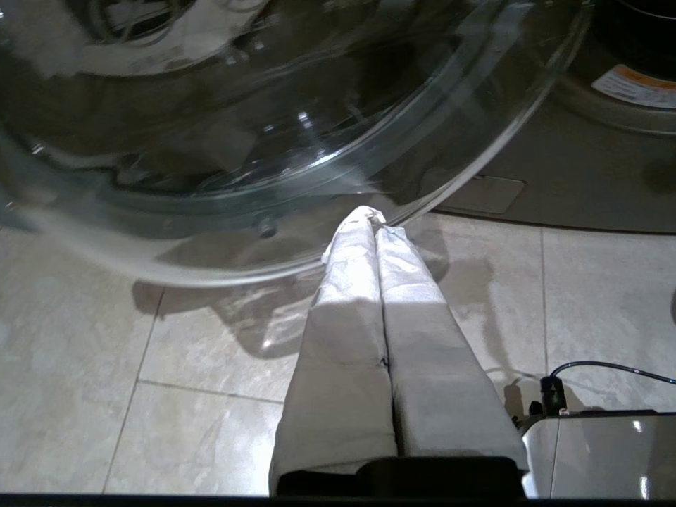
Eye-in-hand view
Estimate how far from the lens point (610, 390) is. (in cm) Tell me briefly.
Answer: Maybe 72.6 centimeters.
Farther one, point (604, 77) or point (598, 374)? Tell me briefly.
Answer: Point (598, 374), by depth.
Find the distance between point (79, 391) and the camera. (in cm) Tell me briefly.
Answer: 71.3 centimeters, roughly.
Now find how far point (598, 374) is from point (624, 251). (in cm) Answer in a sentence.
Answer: That's roughly 23.0 centimeters.
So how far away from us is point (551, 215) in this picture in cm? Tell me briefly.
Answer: Roughly 77.5 centimeters.
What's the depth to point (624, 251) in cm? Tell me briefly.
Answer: Around 81.2 centimeters.
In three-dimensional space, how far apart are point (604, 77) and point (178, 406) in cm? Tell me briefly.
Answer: Roughly 74.1 centimeters in a straight line.
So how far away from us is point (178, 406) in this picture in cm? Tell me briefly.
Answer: About 70.7 centimeters.
